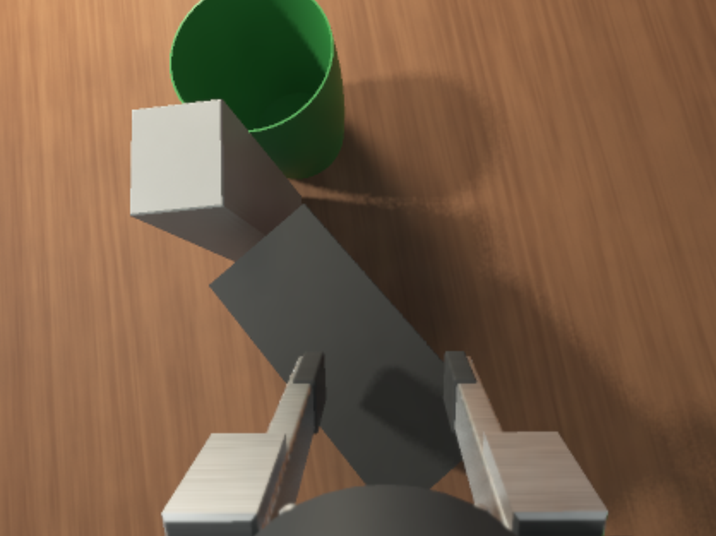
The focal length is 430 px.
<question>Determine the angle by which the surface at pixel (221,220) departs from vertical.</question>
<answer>0 deg</answer>
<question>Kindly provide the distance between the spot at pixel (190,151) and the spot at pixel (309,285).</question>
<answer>81 mm</answer>
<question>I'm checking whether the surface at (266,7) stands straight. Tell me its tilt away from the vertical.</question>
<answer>3 deg</answer>
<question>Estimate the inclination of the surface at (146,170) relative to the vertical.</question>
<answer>90 deg</answer>
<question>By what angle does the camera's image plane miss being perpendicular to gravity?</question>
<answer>13 deg</answer>
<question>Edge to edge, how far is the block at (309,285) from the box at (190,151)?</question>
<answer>16 mm</answer>
